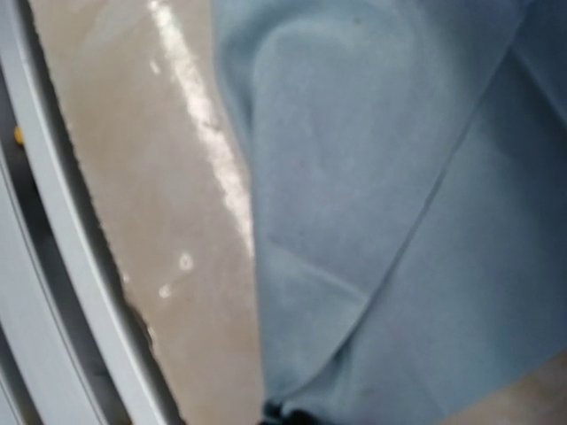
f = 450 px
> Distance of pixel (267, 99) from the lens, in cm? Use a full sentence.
Relative to the camera, pixel (267, 99) sits at a depth of 9.0cm.
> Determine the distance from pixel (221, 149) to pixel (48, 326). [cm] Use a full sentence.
A straight line from pixel (221, 149) to pixel (48, 326) would be 6.6cm long.
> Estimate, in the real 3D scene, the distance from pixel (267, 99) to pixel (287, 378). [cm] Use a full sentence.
As the crow flies, pixel (267, 99) to pixel (287, 378) is 5.9cm.
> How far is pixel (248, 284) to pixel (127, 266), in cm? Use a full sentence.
The real-world distance between pixel (248, 284) and pixel (127, 266) is approximately 3.0cm.
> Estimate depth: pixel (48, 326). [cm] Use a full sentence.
Measured from the camera, pixel (48, 326) is 10.9cm away.
